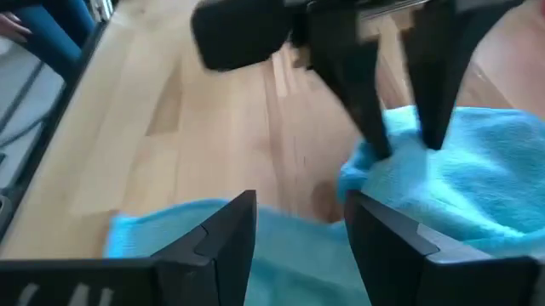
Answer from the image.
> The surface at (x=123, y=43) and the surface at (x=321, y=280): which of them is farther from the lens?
The surface at (x=123, y=43).
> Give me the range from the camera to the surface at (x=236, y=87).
27.5 cm.
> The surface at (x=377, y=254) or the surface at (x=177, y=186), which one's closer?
The surface at (x=377, y=254).
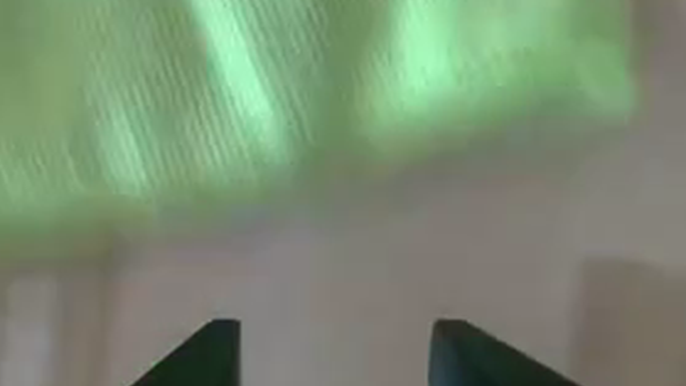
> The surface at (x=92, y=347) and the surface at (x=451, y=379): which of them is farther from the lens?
The surface at (x=92, y=347).
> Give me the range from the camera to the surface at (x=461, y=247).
14.5 cm.
